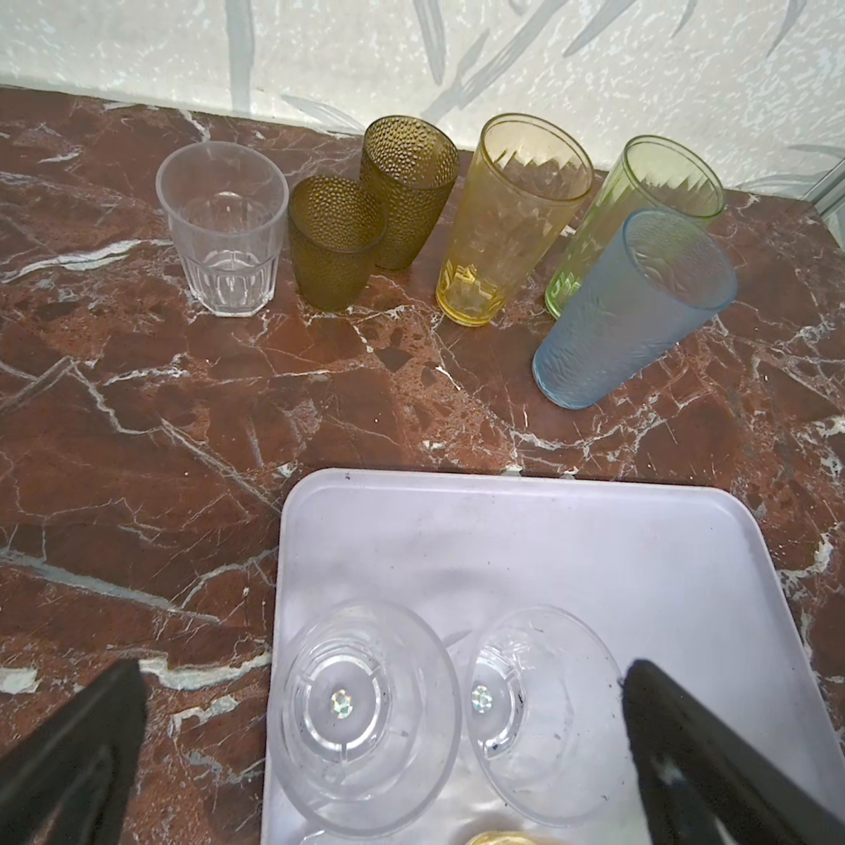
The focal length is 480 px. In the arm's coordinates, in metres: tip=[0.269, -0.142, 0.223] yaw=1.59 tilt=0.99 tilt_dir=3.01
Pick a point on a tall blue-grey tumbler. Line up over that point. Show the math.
Tall blue-grey tumbler: at (660, 283)
Spot straight below the gripper: (299, 701)
Offset right in the picture ≈ 0.205 m
Offset up in the picture ≈ 0.222 m
Picture right, in the arm's axes = (cos(yaw), sin(yaw)) = (cos(1.59), sin(1.59)) = (-0.019, 1.000)
Picture up, in the arm's axes = (-sin(yaw), cos(yaw)) = (-1.000, -0.019)
Move = offset right · picture right + offset up · picture up = 0.205 · (-0.019, 1.000) + 0.222 · (-1.000, -0.019) = (-0.226, 0.201) m
Goal = tip + move = (0.269, -0.142) + (-0.226, 0.201) = (0.043, 0.059) m
Distance to move = √((-0.226)² + 0.201²) = 0.302 m
Lined up to begin with (within 0.02 m)? 0.302 ≥ 0.02, so no
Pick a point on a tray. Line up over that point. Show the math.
Tray: at (651, 558)
Spot straight below the gripper: (299, 701)
Offset right in the picture ≈ 0.262 m
Offset up in the picture ≈ 0.088 m
Picture right, in the arm's axes = (cos(yaw), sin(yaw)) = (cos(1.59), sin(1.59)) = (-0.019, 1.000)
Picture up, in the arm's axes = (-sin(yaw), cos(yaw)) = (-1.000, -0.019)
Move = offset right · picture right + offset up · picture up = 0.262 · (-0.019, 1.000) + 0.088 · (-1.000, -0.019) = (-0.093, 0.260) m
Goal = tip + move = (0.269, -0.142) + (-0.093, 0.260) = (0.176, 0.118) m
Distance to move = √((-0.093)² + 0.260²) = 0.276 m
Lined up to begin with (within 0.02 m)? 0.276 ≥ 0.02, so no
